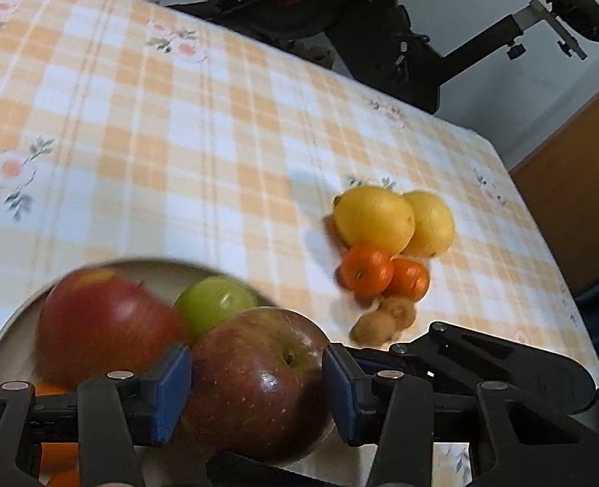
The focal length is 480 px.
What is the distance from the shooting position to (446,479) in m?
0.305

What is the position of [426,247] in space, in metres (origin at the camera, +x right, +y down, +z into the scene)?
(0.106, 0.003, 0.389)

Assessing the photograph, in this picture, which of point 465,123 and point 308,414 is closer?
point 308,414

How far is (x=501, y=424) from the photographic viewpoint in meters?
0.079

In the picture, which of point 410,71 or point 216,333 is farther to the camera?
point 410,71

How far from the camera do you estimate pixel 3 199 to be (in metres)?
0.237

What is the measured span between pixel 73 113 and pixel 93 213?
88 mm

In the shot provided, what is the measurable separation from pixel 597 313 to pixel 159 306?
1.053m

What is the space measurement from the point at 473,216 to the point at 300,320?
428 millimetres

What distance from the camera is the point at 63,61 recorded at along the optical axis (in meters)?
0.323

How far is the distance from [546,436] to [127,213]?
26.4 centimetres

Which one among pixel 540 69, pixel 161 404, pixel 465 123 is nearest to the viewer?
pixel 161 404

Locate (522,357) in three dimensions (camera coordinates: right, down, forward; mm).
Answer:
(102, 51, 196)

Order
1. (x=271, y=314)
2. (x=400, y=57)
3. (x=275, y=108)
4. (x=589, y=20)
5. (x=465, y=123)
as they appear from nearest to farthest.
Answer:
(x=271, y=314)
(x=275, y=108)
(x=589, y=20)
(x=400, y=57)
(x=465, y=123)

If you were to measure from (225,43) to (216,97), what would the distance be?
104 mm

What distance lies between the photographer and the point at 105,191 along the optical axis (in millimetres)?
283

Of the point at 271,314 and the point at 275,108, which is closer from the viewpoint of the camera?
the point at 271,314

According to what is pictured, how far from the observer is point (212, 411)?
14.4 centimetres

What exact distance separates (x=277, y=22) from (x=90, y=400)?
4.907 feet

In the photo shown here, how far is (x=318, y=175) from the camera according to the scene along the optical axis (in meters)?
0.416

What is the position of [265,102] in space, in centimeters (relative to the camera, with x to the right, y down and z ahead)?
(-3.1, -13.2, 43.8)

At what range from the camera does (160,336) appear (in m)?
0.188

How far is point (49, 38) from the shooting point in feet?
1.077
